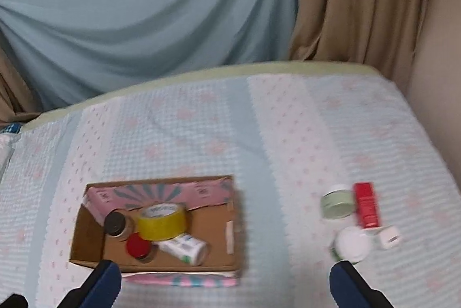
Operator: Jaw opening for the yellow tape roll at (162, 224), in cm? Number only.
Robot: 10.2
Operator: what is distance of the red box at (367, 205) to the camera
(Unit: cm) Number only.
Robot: 43.5
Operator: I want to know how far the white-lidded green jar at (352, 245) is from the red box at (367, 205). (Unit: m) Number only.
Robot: 0.092
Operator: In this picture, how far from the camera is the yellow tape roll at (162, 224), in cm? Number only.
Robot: 44.1
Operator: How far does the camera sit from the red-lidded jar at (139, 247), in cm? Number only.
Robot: 45.3
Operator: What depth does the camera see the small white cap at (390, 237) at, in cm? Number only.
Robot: 42.3
